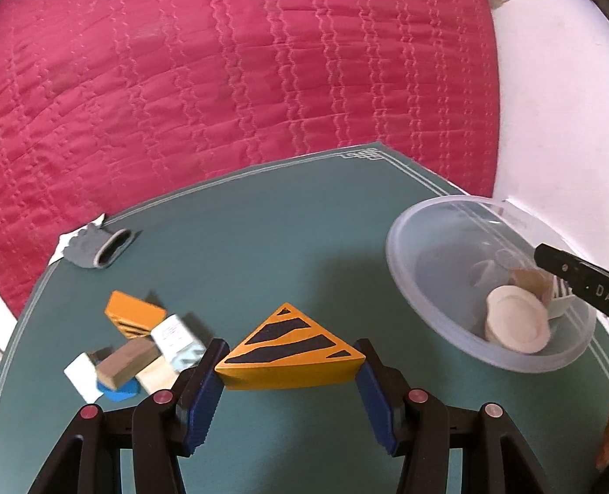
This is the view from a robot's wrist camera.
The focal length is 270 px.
* **pixel (316, 202) distance from viewpoint (cm):** 37
* **pixel (291, 199) vs pixel (232, 441) farther:** pixel (291, 199)
* **distance camera to pixel (113, 264) (cm):** 33
